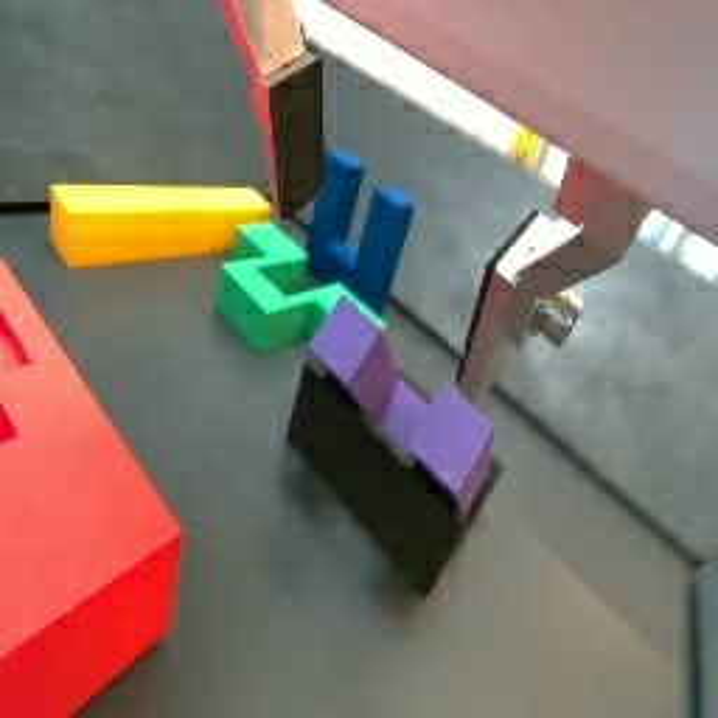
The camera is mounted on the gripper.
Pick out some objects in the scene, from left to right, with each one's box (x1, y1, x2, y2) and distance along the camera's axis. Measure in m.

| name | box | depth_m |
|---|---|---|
| red box | [0, 261, 182, 718] | 0.148 |
| yellow block | [50, 185, 272, 266] | 0.339 |
| green zigzag block | [216, 222, 387, 353] | 0.356 |
| blue U-shaped block | [309, 149, 415, 314] | 0.429 |
| purple block | [309, 297, 398, 418] | 0.238 |
| purple block | [379, 379, 429, 452] | 0.287 |
| purple block | [409, 387, 494, 513] | 0.211 |

